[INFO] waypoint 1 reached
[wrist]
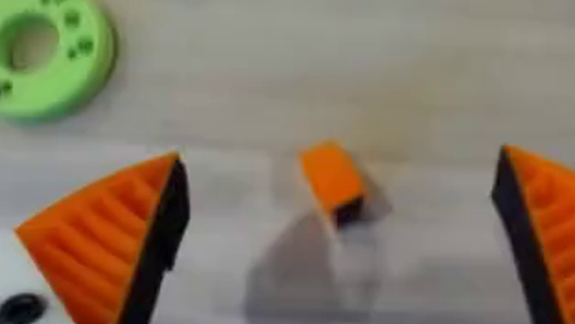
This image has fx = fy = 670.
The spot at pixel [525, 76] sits 38.2 cm from the camera.
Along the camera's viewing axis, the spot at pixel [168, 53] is 40.5 cm out.
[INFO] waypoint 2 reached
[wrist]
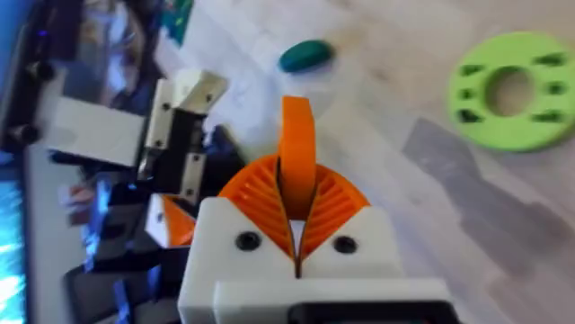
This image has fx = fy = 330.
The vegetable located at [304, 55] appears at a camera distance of 41.5 cm.
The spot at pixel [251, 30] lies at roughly 56.5 cm from the camera.
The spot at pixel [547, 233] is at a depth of 24.3 cm.
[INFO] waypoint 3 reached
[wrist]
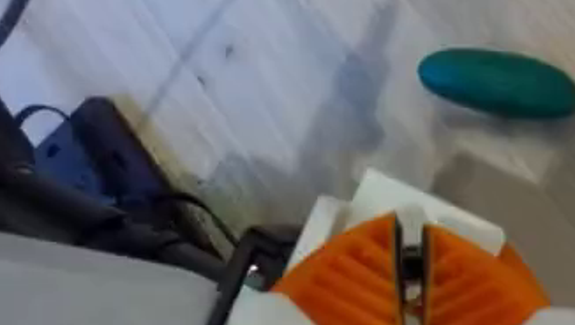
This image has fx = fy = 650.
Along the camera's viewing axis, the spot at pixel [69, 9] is 47.1 cm out.
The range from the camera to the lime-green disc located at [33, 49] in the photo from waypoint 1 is 41.1 cm.
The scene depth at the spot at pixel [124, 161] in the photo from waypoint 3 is 44.7 cm.
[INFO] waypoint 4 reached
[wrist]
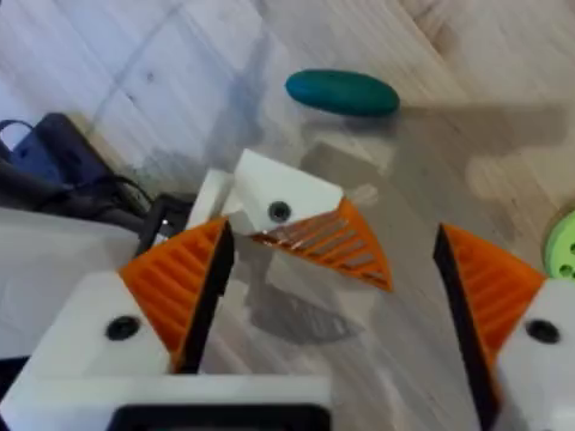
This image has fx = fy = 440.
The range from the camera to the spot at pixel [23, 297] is 17.6 cm.
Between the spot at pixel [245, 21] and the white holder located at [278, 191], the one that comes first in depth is the white holder located at [278, 191].
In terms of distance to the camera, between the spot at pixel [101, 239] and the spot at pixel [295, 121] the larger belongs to the spot at pixel [295, 121].
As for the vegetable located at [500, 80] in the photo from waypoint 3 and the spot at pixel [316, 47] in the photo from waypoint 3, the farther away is the spot at pixel [316, 47] in the photo from waypoint 3.
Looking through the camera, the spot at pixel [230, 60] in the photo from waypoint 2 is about 61.4 cm away.
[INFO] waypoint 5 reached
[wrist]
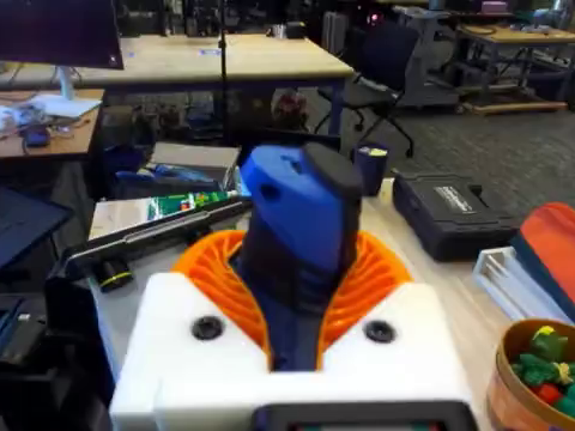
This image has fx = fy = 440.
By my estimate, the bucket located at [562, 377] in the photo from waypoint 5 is 48.4 cm from the camera.
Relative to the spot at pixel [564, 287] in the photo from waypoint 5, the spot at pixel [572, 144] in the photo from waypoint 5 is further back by 275.6 cm.
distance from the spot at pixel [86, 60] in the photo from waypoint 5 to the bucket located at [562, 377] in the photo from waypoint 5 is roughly 125.8 cm
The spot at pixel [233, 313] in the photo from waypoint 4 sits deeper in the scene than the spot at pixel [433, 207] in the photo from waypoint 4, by 6.2 cm.
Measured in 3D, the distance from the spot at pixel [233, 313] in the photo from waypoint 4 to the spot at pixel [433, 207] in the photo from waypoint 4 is 20.7 cm.
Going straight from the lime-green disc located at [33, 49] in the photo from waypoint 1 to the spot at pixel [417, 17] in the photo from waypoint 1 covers 23.1 cm.
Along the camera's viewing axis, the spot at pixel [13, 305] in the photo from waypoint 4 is 17.4 cm out.
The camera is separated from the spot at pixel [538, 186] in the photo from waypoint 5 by 269.7 cm.
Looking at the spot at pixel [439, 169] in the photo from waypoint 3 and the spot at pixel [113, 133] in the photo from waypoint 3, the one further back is the spot at pixel [113, 133] in the photo from waypoint 3.
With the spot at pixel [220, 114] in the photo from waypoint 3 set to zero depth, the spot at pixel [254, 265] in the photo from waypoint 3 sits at -22.1 cm.
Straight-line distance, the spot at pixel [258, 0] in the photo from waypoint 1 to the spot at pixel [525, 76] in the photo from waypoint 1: 16.6 cm.
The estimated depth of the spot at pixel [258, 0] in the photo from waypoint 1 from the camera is 40.8 cm.
